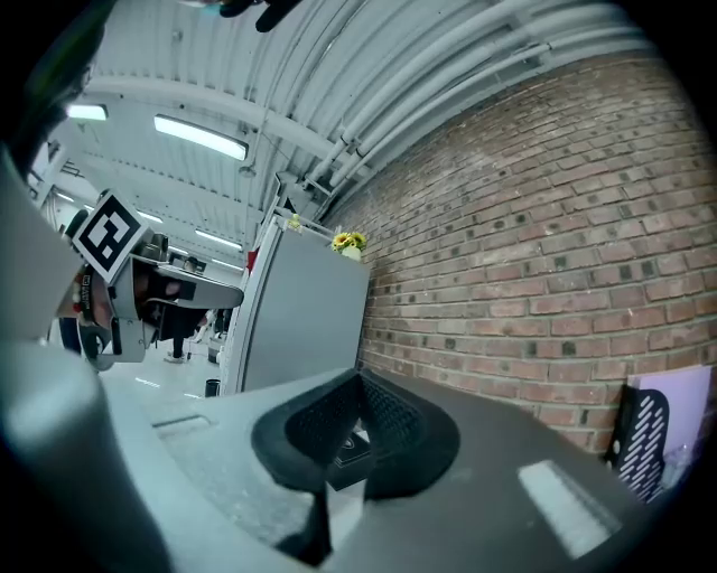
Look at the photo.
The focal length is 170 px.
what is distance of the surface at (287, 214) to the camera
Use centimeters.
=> 123.3 cm
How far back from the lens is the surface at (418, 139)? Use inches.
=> 42.0 in
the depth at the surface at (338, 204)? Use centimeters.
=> 205.0 cm
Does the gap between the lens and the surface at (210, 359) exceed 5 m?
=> no
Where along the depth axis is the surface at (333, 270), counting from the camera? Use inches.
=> 31.2 in
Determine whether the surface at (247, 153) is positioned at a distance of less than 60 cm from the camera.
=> no
